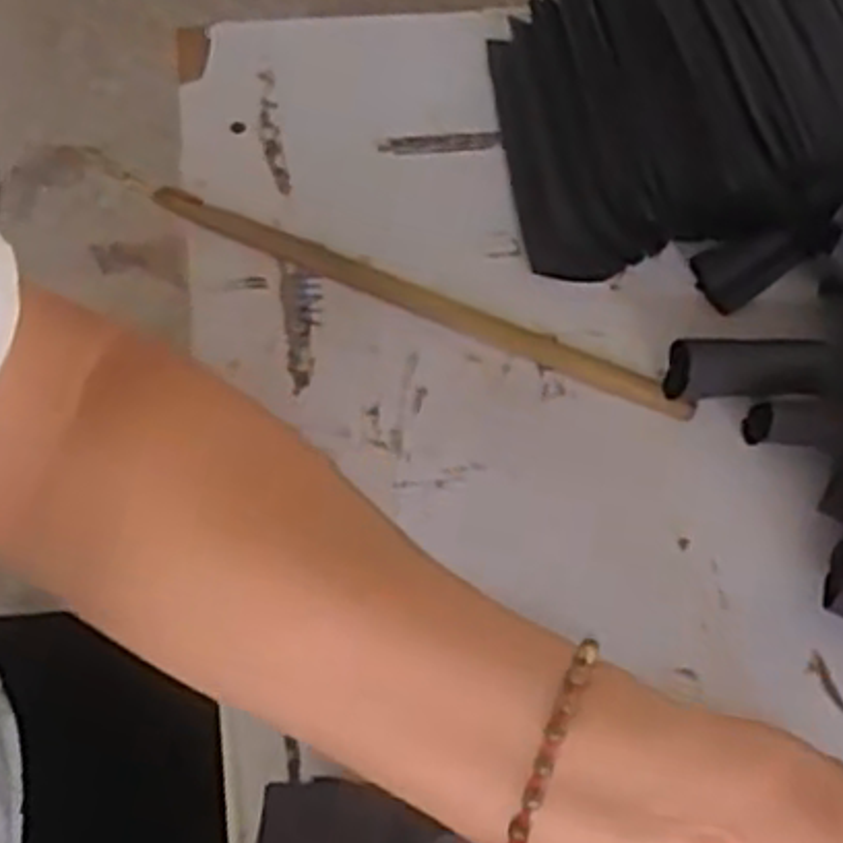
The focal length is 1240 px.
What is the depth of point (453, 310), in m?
0.576
